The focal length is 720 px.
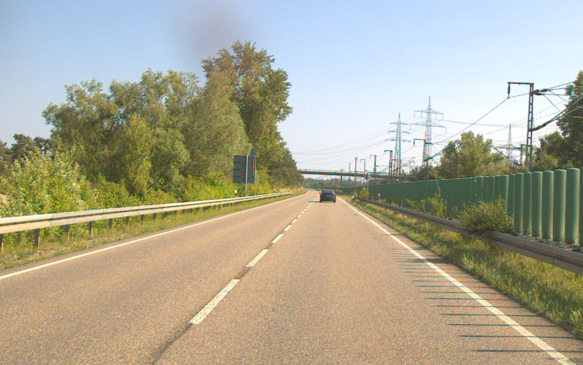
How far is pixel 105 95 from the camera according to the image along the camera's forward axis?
6060 cm

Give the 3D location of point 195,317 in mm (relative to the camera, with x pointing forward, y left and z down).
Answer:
(8558, 1115, 1505)

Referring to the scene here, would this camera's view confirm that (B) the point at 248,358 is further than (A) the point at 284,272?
No

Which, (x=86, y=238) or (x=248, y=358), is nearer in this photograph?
(x=248, y=358)

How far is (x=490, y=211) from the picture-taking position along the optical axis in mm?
15451

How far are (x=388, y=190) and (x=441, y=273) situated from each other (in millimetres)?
32526

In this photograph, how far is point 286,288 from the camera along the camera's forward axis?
36.2 feet

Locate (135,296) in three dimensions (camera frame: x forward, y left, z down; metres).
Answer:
(10.13, 2.15, 1.50)

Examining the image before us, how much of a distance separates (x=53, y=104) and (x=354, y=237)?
1831 inches

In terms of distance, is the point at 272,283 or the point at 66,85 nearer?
the point at 272,283

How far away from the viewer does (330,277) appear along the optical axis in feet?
40.8

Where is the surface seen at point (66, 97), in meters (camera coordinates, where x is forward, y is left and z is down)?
(61.54, 18.65, -6.68)

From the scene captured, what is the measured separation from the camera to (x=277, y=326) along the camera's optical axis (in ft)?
26.3

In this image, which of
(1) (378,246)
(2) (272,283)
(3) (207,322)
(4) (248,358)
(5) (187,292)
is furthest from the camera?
(1) (378,246)

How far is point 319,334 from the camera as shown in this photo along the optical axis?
300 inches

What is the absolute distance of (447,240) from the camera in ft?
64.4

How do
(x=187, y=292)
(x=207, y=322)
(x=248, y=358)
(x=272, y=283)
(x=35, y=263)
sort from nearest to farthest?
(x=248, y=358) < (x=207, y=322) < (x=187, y=292) < (x=272, y=283) < (x=35, y=263)

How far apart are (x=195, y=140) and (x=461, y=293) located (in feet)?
184

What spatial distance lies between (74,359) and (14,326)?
1.82 metres

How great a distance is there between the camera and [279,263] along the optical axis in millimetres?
14611

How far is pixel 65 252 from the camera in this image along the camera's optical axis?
16.4 meters

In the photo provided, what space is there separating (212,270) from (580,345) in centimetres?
758

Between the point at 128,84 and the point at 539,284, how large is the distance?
57353mm
